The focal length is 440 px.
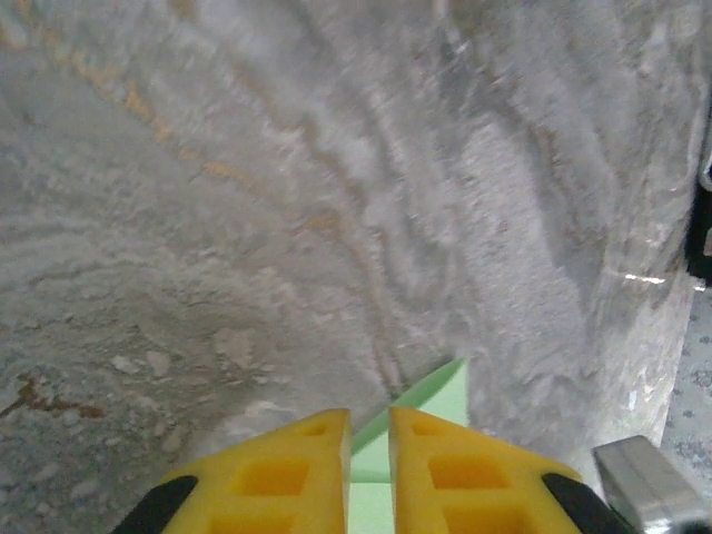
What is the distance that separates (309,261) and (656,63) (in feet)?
0.891

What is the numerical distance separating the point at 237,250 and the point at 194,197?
0.54 inches

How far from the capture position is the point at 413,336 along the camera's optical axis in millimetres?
135

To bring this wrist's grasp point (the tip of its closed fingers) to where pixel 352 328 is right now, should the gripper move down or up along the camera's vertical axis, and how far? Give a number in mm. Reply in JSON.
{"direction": "up", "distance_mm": 19}

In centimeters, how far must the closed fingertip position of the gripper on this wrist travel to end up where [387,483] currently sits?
5.0

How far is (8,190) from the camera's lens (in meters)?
0.061

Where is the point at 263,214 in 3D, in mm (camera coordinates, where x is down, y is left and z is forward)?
(-11, 20, 90)

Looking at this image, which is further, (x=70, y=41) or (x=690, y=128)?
(x=690, y=128)

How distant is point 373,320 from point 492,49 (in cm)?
9.3

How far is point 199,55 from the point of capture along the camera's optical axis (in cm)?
7.5

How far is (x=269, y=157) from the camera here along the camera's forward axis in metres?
0.089

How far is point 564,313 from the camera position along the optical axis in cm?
22.6

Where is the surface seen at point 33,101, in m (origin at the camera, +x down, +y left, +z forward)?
(-0.023, 0.046, 0.061)

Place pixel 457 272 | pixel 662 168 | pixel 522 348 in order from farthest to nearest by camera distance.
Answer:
1. pixel 662 168
2. pixel 522 348
3. pixel 457 272

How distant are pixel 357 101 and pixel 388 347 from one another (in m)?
0.068

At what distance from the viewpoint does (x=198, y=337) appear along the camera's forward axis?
85 millimetres

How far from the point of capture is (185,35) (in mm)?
73

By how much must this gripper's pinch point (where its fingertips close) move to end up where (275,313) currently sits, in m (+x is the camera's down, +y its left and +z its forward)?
(-0.025, 0.020, 0.004)

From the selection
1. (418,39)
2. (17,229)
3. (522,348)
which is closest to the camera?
(17,229)

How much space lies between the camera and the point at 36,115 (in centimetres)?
6.1

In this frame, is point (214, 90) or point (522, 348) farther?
point (522, 348)

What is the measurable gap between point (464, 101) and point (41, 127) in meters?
0.108

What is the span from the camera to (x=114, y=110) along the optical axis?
68mm

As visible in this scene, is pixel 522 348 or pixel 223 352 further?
pixel 522 348

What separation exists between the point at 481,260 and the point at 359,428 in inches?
2.82

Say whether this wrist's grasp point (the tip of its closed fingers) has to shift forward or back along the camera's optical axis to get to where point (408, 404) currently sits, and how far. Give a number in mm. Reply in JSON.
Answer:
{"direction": "forward", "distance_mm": 42}

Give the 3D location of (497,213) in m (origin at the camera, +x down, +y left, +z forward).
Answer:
(-0.020, -0.049, 0.158)
